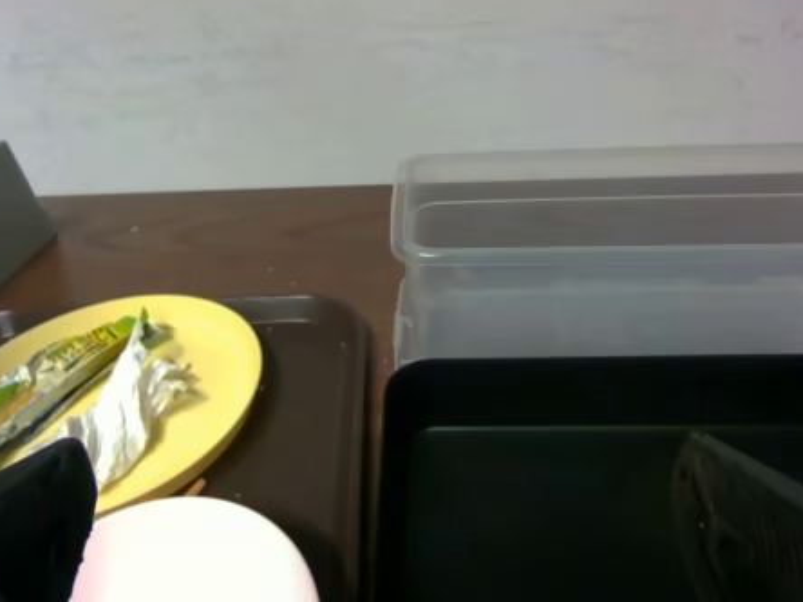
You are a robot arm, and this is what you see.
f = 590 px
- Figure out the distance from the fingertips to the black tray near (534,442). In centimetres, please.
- 23.4 cm.
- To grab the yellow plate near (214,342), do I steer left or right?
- Left.
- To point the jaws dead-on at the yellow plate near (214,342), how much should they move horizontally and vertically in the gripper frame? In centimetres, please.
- Left by 10.3 cm / down by 12.8 cm.
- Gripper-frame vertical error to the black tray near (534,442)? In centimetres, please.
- Down by 13.6 cm.
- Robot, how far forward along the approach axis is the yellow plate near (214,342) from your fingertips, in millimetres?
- 256 mm.
